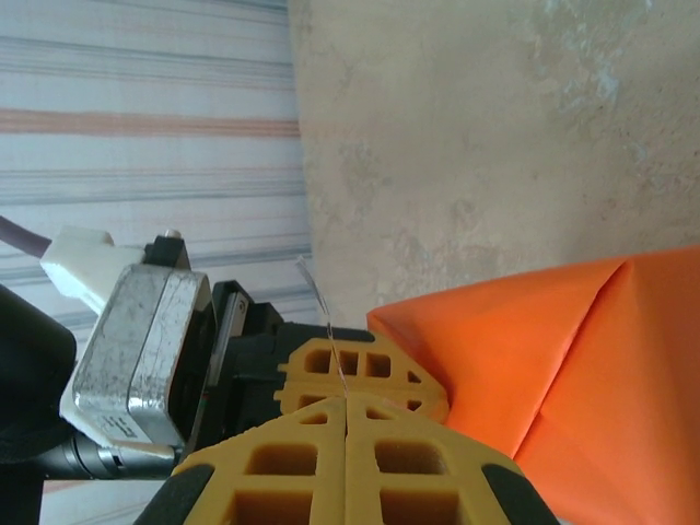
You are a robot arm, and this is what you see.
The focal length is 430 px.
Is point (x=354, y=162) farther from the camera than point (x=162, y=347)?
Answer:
Yes.
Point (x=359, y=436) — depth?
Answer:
I'd estimate 2.8 inches.
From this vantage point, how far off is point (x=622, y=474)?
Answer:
Point (x=622, y=474) sits about 3.9 inches away.
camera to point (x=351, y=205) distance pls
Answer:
I'd say 22.7 inches.
